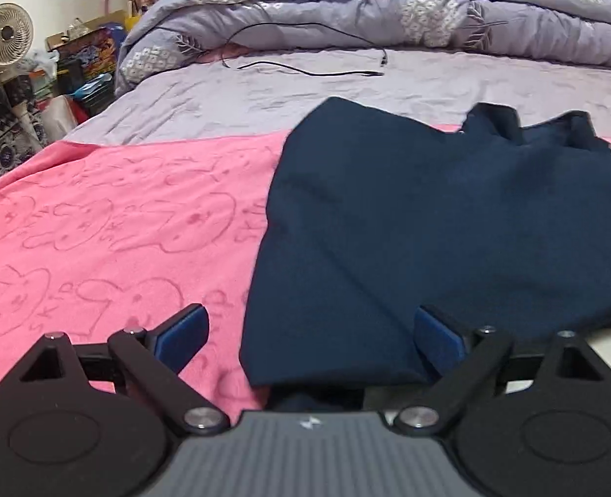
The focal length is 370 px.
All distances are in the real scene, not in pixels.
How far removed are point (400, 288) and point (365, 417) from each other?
0.365 ft

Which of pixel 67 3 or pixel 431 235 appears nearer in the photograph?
pixel 431 235

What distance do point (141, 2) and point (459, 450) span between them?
2.555 meters

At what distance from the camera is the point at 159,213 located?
0.986 ft

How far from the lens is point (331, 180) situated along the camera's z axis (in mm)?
216

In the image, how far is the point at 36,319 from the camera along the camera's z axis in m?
0.209

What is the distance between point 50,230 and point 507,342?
0.381 m

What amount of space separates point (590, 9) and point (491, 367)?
1021mm

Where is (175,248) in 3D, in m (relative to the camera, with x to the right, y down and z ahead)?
(-0.094, 0.001, 0.256)

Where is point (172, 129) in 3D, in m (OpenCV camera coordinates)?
(-0.196, -0.172, 0.493)

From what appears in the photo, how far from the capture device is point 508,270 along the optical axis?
0.159 m

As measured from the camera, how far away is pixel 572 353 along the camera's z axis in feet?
0.249

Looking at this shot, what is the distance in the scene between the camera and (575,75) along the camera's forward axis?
57.1 cm

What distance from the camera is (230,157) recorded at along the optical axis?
0.369 meters

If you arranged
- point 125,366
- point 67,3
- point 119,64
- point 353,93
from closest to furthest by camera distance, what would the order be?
point 125,366
point 353,93
point 119,64
point 67,3

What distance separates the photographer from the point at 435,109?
0.440 metres

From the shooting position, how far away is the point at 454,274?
16.7 centimetres

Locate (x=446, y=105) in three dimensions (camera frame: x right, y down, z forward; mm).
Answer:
(192, -192, 447)

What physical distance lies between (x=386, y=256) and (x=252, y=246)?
10.2 cm

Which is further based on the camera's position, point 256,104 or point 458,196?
point 256,104

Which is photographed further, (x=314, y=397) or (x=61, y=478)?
(x=314, y=397)

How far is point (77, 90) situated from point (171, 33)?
0.934 meters

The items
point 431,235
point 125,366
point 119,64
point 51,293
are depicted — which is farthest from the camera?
point 119,64
